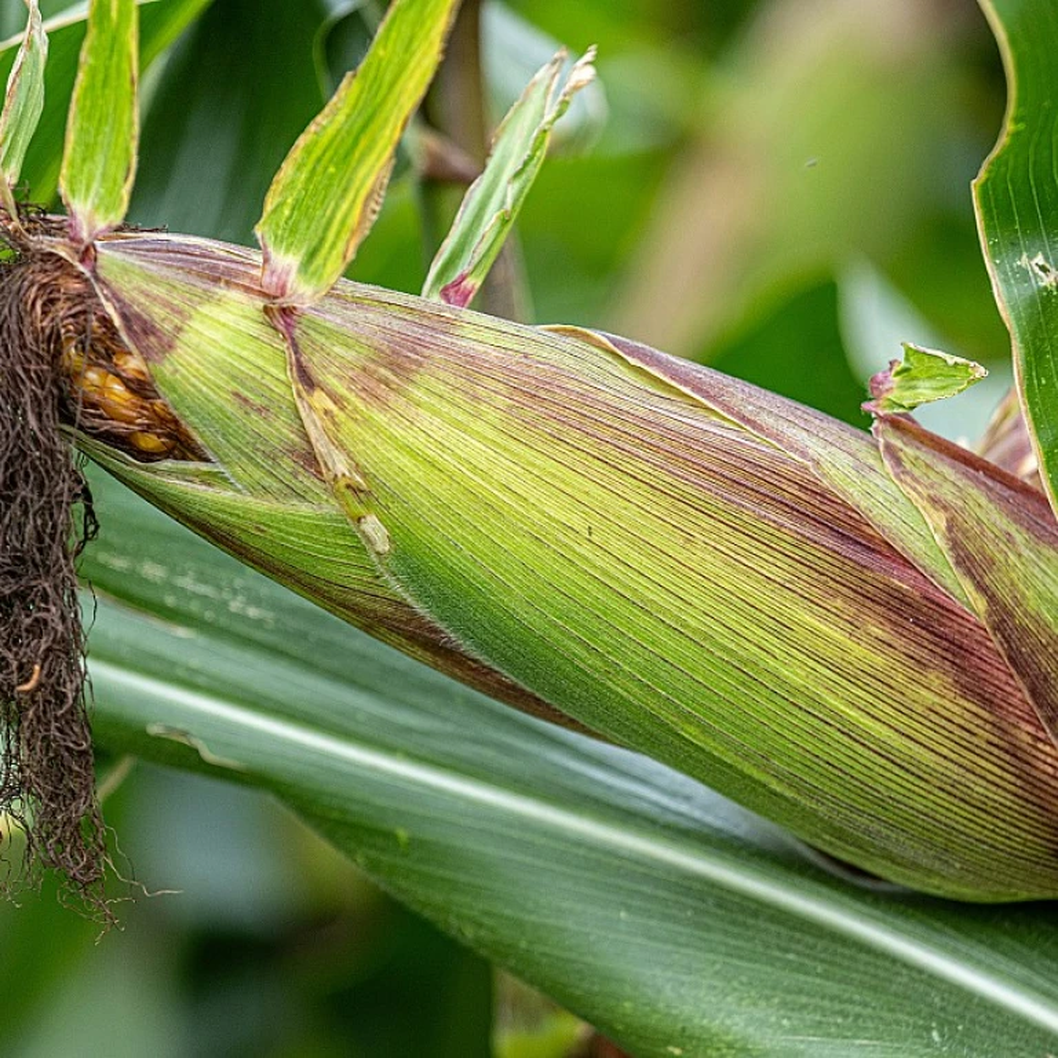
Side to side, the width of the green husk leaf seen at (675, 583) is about 0.052 meters.
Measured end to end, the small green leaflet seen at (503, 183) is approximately 0.044 meters.
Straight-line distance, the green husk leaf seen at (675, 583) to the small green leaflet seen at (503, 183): 0.069 meters.
